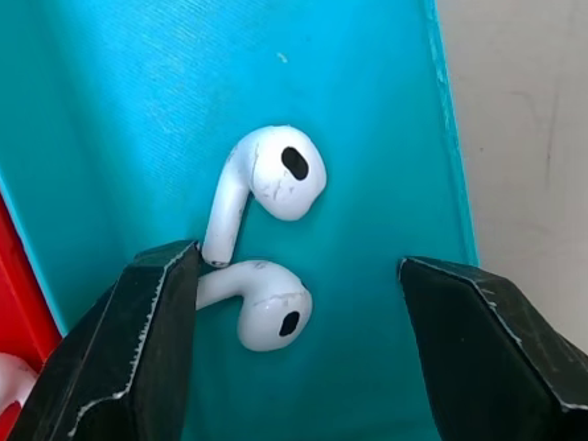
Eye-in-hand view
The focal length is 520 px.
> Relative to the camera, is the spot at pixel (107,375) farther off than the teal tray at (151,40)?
no
